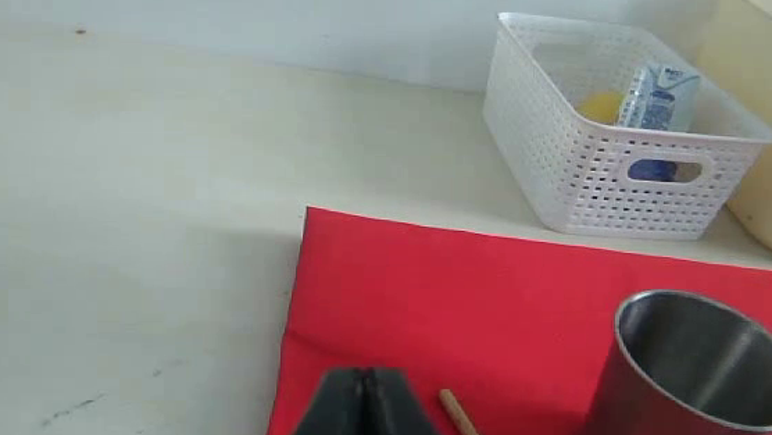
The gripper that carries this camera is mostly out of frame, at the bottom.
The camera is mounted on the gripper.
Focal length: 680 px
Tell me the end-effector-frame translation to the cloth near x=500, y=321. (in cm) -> right by 7.7 cm; down by 11.0 cm; forward by 24.5 cm
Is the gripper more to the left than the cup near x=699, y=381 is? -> yes
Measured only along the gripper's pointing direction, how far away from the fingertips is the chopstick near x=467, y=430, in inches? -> 6.7 in
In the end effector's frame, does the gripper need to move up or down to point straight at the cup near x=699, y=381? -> down
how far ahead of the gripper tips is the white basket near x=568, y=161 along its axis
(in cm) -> 34.5 cm
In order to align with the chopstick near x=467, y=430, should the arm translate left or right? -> right
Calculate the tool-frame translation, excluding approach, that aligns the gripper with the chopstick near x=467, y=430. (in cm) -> right by 4.8 cm; down by 12.8 cm
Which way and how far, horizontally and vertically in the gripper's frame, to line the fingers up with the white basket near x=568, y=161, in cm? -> right by 13.7 cm; down by 4.2 cm
